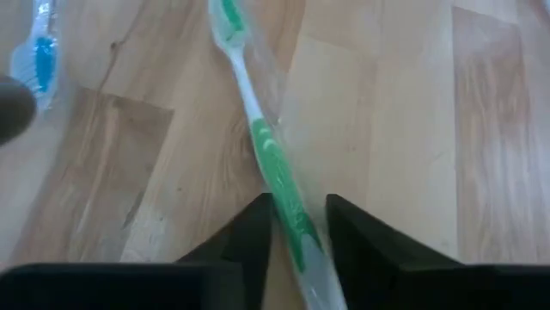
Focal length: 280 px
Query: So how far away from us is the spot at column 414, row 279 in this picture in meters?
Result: Roughly 0.051 meters.
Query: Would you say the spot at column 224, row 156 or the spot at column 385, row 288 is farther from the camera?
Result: The spot at column 224, row 156 is further away.
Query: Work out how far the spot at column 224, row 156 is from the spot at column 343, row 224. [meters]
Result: I'd say 0.046 meters.
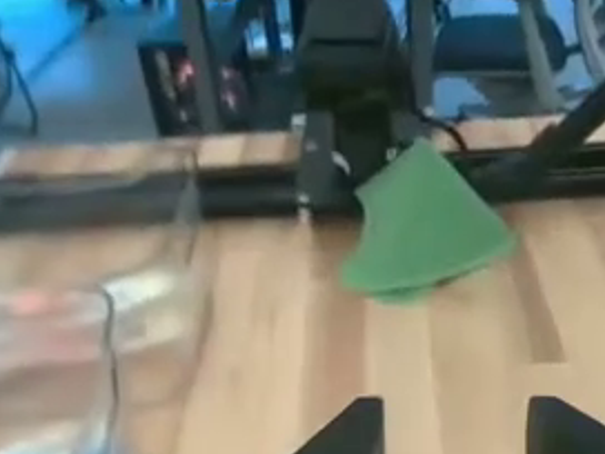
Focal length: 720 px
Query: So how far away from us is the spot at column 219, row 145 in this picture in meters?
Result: Roughly 0.798 meters.
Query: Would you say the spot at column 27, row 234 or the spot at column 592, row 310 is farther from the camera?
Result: The spot at column 27, row 234 is further away.
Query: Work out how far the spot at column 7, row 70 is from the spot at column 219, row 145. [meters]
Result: I'd say 2.740 meters.
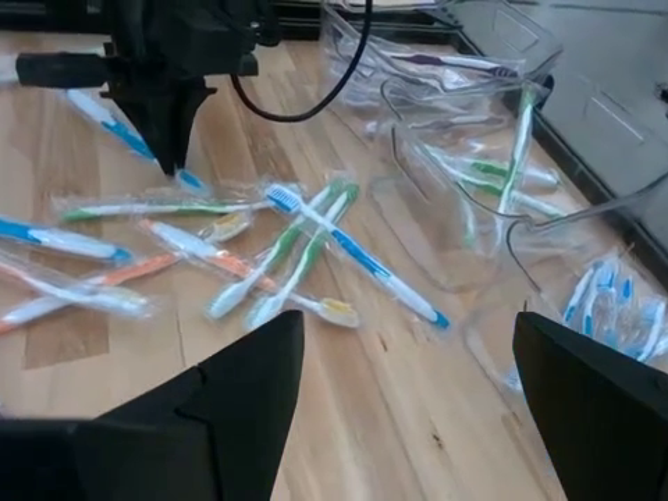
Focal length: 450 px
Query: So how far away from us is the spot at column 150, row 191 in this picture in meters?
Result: Roughly 0.395 meters.
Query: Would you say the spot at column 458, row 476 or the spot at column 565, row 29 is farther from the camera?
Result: The spot at column 565, row 29 is further away.
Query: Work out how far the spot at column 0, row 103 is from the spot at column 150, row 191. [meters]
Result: I'd say 0.173 meters.
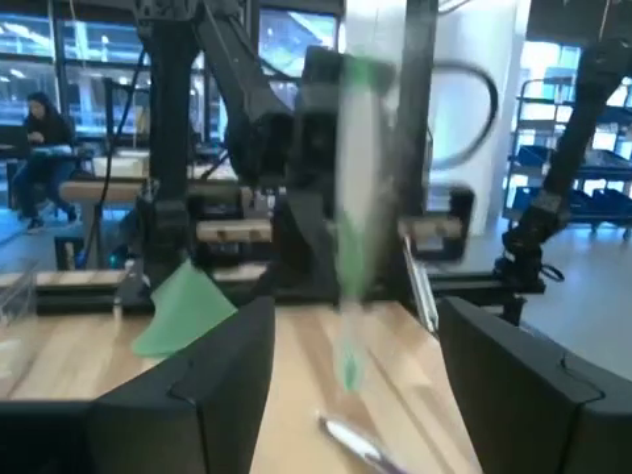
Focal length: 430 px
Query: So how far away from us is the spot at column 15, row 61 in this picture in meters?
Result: Roughly 3.724 meters.
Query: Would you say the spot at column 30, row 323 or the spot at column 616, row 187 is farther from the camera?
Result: The spot at column 616, row 187 is further away.
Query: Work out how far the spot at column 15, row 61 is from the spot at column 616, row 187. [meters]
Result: I'd say 6.320 meters.
